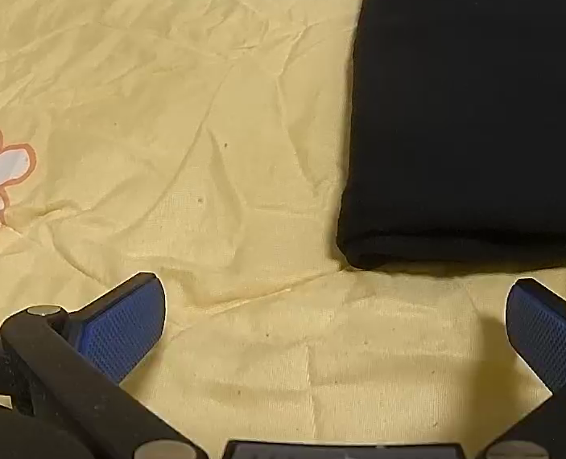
Is the spot at [307, 219] or is the spot at [276, 376] the farther one from the camera? Tell me briefly.
The spot at [307, 219] is deeper.
Looking at this photo, is the spot at [435, 143] or the spot at [378, 406] farther from where the picture was taken? Tell me briefly.
The spot at [435, 143] is more distant.
How far from the camera would you say the spot at [295, 297] is? (Unit: inches) Tell me briefly.
It's about 7.2 inches away.
How far is the spot at [296, 143] from me, looking through this camera? (Unit: inches) Tell me briefly.
8.9 inches.
